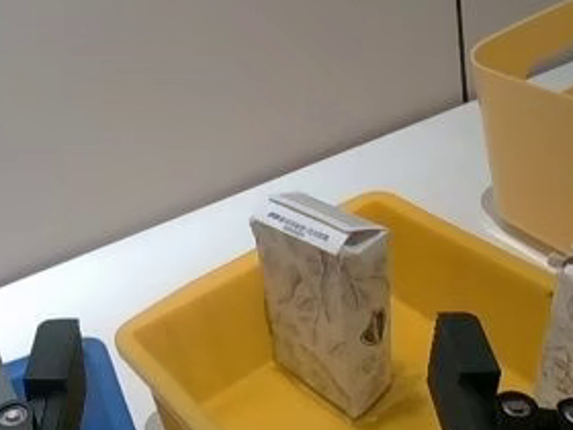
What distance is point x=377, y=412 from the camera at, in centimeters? In this image, the depth of point x=377, y=412 is roughly 42.7 cm.
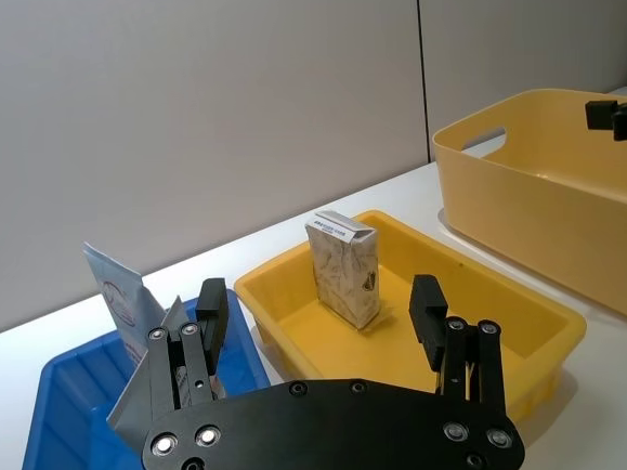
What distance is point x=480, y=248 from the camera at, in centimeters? In this image, the depth of point x=480, y=248 is roughly 50.1 cm.
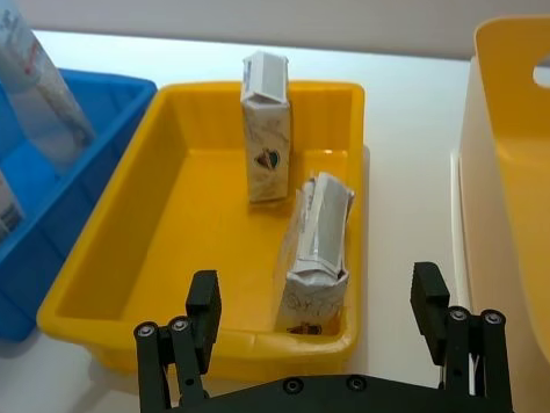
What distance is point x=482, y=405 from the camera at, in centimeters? In this image, the depth of point x=482, y=405 is roughly 10.8 cm.
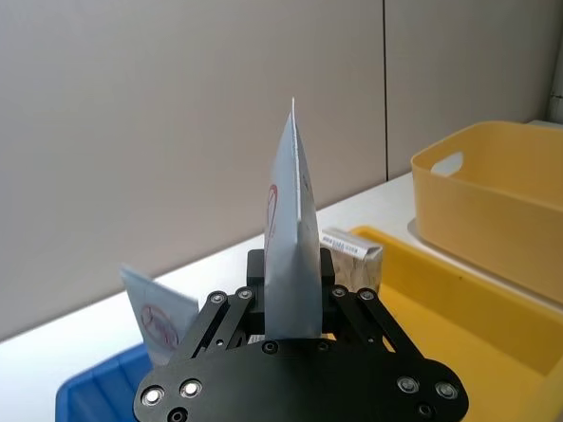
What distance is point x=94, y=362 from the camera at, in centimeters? In this image, the depth of point x=94, y=362 is roughly 41.4 cm.
